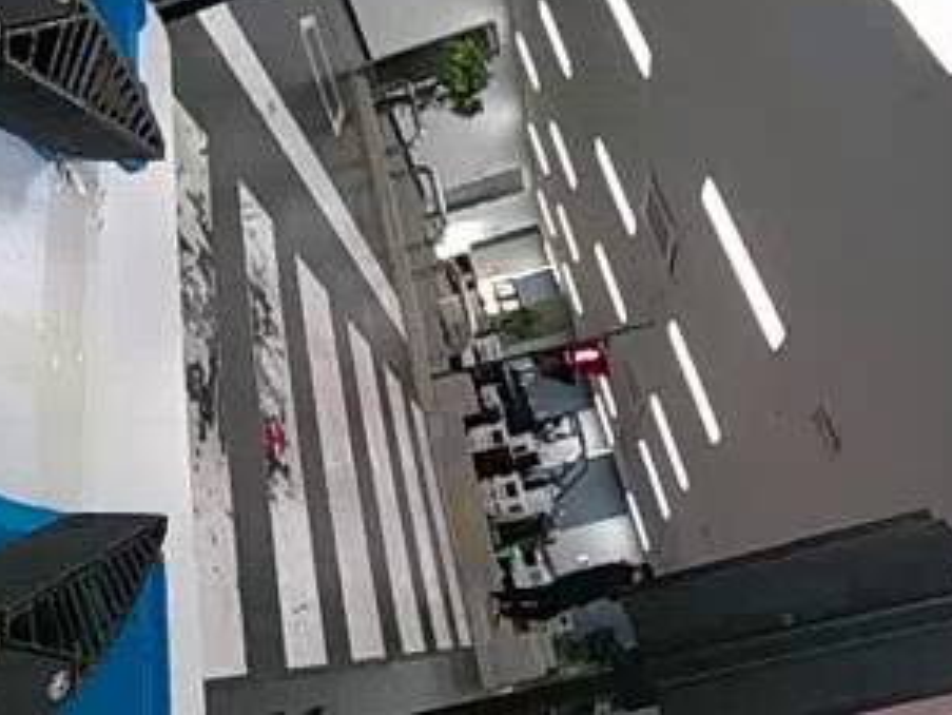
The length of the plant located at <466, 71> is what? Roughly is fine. 3 ft
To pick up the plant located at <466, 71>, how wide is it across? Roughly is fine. 2 ft
